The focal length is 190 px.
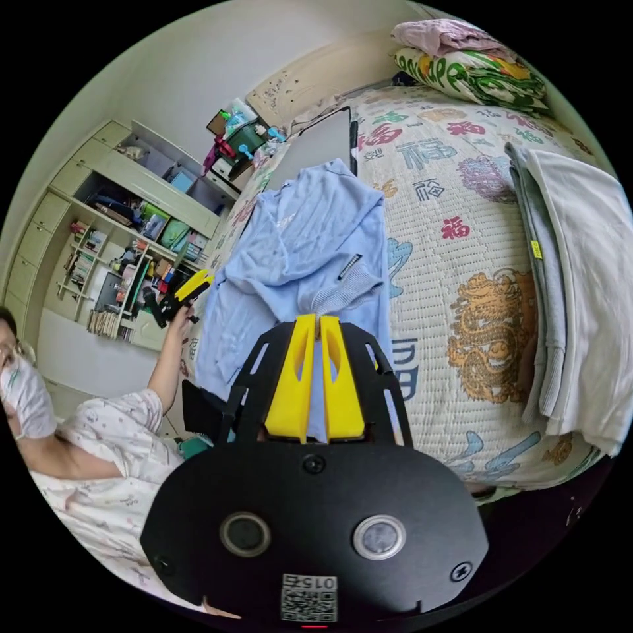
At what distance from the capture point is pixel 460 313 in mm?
247

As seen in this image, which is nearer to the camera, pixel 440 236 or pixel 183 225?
pixel 440 236

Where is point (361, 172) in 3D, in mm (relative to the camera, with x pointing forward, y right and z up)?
(475, 161, 486)

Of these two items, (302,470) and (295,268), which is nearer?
(302,470)

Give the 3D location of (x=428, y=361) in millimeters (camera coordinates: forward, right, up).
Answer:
(261, 186, -61)

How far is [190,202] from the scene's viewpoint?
242.6 cm

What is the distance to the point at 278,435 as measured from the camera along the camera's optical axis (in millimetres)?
60

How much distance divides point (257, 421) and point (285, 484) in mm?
27

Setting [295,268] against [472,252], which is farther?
[295,268]

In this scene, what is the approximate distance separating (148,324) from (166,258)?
1113 mm

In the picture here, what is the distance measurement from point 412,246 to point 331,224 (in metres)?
0.21

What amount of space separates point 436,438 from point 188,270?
3.54 metres

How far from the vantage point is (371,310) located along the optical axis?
33.1cm

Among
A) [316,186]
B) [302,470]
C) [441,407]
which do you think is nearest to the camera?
[302,470]

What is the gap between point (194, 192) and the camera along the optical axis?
8.501ft

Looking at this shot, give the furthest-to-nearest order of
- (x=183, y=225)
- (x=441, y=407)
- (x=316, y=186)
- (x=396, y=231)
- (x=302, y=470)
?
1. (x=183, y=225)
2. (x=316, y=186)
3. (x=396, y=231)
4. (x=441, y=407)
5. (x=302, y=470)

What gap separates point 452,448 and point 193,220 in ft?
12.51

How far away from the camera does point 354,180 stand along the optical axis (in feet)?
1.34

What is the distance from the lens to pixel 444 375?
239 mm

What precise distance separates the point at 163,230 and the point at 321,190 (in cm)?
323.9

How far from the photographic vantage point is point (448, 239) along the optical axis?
285 millimetres

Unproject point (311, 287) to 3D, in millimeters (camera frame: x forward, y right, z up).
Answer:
(415, 0, 79)

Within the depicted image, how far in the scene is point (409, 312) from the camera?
11.78 inches
